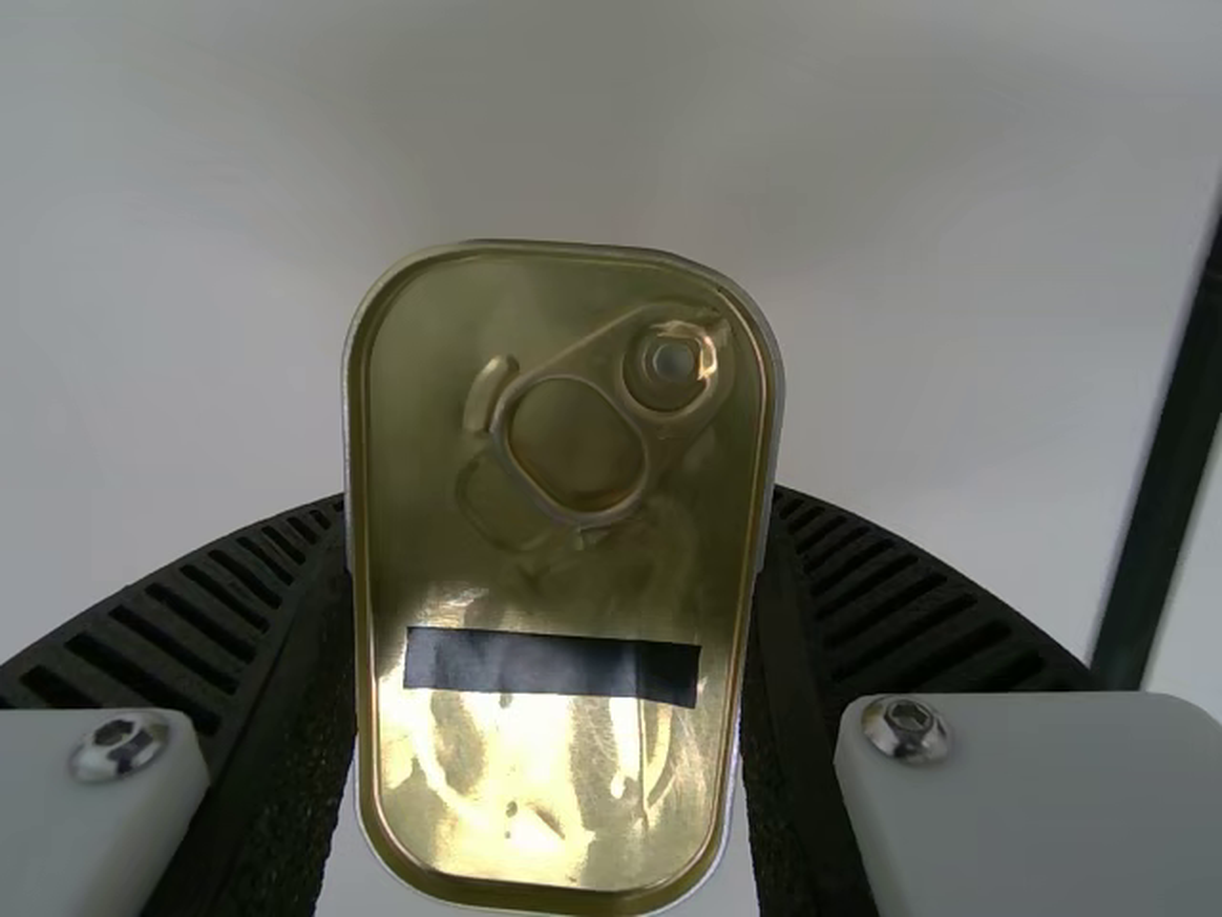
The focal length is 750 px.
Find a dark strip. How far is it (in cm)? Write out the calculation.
Position in the image: (550, 665)
Endpoints: (404, 656), (698, 676)
Size in pixels = sqrt((698 - 404)**2 + (676 - 656)**2) = 295 px
Actual size ~ 3.9 cm
Distance from the camera = focal length * actual size / size in pixels = 750 * 3.9 / 295 = 9.9 cm
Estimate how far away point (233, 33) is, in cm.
19.5
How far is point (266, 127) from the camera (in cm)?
19.9
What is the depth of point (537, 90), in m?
0.194
